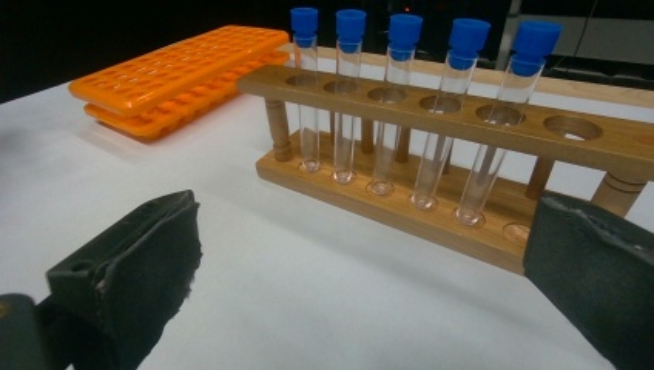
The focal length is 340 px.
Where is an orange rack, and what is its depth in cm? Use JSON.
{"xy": [158, 90], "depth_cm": 33.0}
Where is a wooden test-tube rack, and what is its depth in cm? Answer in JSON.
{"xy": [614, 150], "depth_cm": 13.4}
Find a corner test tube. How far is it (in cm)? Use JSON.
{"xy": [537, 37], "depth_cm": 13.7}
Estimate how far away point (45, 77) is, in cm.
96.6
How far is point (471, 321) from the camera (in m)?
0.172
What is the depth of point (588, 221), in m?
0.071
